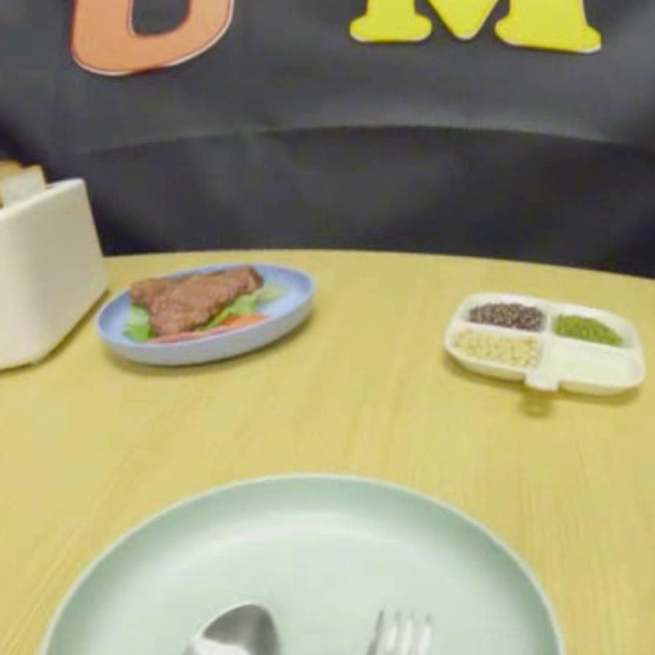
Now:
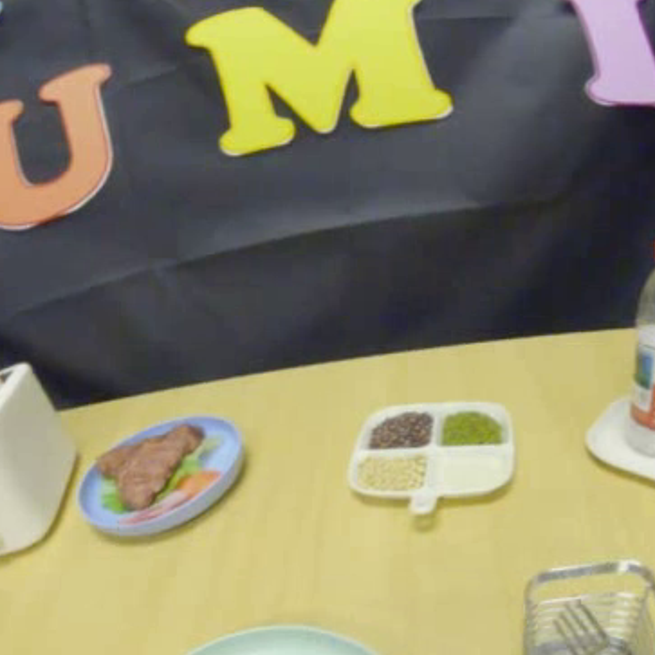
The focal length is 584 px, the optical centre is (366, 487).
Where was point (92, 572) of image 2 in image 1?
[93, 398]
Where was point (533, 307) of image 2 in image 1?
[637, 257]
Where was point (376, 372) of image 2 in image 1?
[474, 268]
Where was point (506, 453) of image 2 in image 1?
[633, 359]
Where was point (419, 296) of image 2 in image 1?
[524, 217]
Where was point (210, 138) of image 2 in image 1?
[341, 21]
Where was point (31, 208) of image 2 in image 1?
[130, 56]
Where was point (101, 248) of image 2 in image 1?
[193, 106]
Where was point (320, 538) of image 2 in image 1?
[400, 399]
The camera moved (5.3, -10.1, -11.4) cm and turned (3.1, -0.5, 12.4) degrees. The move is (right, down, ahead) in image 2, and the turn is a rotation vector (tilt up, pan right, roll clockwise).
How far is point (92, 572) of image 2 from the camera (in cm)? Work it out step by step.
Match in image 1: (93, 398)
Lens distortion: too large to triangulate
Estimated depth ~ 50.5 cm
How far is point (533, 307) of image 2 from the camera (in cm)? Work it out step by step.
Match in image 1: (637, 257)
Lens distortion: too large to triangulate
Estimated depth ~ 86.8 cm
